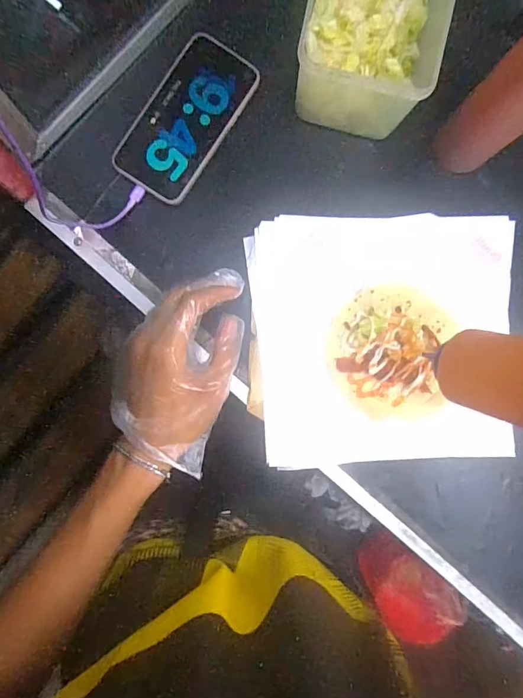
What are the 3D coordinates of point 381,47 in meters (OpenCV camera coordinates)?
(0.119, -0.298, 0.431)

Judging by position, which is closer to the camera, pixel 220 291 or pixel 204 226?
pixel 220 291

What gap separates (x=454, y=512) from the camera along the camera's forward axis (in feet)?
1.524

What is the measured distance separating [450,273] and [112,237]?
35.8 cm

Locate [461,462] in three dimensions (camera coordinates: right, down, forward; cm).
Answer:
(21.4, 12.1, 46.5)

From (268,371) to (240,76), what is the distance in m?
0.309

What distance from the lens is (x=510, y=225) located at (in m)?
0.456

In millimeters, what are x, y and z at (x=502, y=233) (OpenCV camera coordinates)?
(254, -121, 459)

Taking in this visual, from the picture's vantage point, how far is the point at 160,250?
0.456 m

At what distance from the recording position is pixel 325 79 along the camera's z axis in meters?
0.410

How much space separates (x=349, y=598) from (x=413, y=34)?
564 mm

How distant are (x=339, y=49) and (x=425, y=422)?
373mm

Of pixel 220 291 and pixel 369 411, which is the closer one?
pixel 220 291

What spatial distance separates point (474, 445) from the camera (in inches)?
17.82

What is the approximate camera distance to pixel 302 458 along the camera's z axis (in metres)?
0.452

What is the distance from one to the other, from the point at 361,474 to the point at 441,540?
0.366ft

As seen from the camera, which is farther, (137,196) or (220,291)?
(137,196)

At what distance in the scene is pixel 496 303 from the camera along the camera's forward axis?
1.520ft

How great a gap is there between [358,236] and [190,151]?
0.641 feet

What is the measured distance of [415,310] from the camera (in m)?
0.460

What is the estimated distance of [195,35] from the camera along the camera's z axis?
44.6 cm
